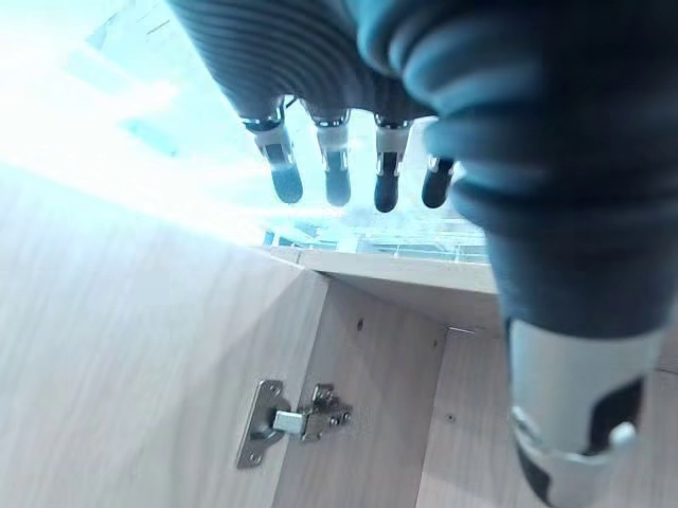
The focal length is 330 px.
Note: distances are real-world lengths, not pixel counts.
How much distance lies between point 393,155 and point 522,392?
126 millimetres

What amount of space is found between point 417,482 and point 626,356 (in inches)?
18.67

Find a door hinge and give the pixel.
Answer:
[291, 421]

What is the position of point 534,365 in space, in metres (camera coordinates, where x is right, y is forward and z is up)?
(0.040, 0.070, -0.020)

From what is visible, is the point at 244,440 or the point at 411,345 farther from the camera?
the point at 411,345

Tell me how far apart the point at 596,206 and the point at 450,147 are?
2.5 centimetres

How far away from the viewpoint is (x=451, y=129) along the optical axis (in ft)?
0.190

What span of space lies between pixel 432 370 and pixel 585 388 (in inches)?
16.82

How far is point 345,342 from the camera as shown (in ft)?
1.013

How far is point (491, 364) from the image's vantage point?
0.460 meters

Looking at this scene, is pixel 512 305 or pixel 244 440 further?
pixel 244 440

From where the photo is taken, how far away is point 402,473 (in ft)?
1.381

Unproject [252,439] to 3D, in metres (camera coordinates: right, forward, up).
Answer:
(-0.066, 0.234, -0.117)

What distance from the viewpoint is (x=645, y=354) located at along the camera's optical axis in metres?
0.062

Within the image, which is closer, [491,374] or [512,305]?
[512,305]

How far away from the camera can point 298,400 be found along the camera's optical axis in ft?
0.893

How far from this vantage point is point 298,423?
23.0cm

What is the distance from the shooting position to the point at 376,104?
107mm
